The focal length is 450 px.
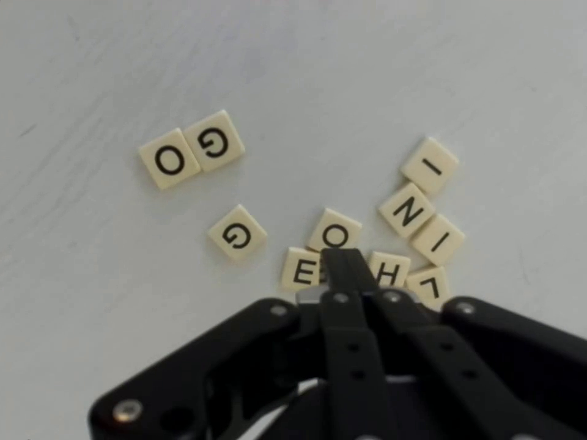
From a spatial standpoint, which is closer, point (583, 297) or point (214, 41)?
point (214, 41)

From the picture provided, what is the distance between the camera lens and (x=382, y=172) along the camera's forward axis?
0.195 meters

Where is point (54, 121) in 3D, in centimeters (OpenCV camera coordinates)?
(-9.0, -3.7, 16.3)

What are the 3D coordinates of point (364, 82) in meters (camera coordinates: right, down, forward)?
(0.028, -0.055, 0.181)

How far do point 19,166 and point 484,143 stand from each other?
0.624ft

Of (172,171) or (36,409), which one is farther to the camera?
(36,409)

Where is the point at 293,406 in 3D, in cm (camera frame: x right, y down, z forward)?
(0.0, 3.7, 8.9)

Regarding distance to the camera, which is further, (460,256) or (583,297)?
(583,297)

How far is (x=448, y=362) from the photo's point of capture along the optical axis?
0.310 feet

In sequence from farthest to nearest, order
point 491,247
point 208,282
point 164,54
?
1. point 491,247
2. point 208,282
3. point 164,54

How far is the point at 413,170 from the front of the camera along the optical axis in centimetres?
19.4

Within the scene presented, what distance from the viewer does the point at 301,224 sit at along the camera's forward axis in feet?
0.642

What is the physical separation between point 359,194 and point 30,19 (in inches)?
5.57

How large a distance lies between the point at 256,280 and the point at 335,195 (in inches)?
2.02

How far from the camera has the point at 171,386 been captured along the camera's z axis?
0.296 ft

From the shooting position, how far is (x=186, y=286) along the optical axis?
0.638 feet

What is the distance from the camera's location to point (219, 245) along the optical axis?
191 millimetres

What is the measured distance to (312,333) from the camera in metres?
0.123

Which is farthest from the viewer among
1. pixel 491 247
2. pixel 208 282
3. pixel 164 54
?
pixel 491 247

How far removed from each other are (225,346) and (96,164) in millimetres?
105

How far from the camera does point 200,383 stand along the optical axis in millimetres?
91

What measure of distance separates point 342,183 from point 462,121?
0.057m

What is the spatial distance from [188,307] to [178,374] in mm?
107
